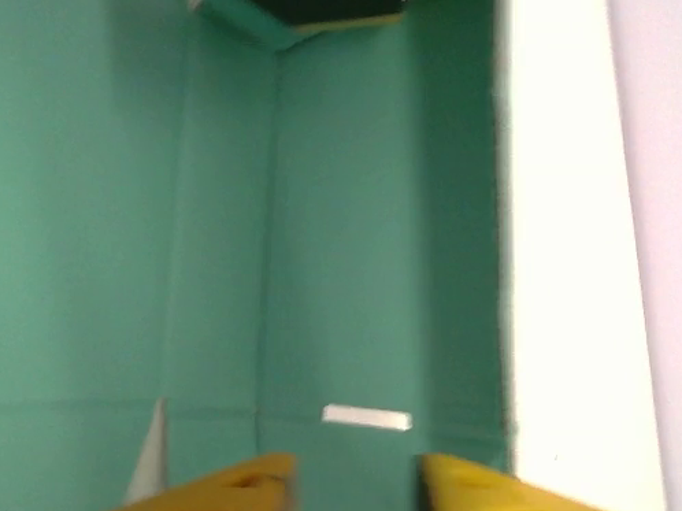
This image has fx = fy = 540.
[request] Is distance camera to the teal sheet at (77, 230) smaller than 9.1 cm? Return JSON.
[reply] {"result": false}
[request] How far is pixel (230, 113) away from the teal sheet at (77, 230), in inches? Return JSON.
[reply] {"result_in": 3.0}
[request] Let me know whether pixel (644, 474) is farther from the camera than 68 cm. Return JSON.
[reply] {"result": false}
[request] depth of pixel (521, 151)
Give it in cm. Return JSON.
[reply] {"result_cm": 38.3}
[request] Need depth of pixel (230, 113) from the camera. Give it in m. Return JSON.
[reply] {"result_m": 0.211}
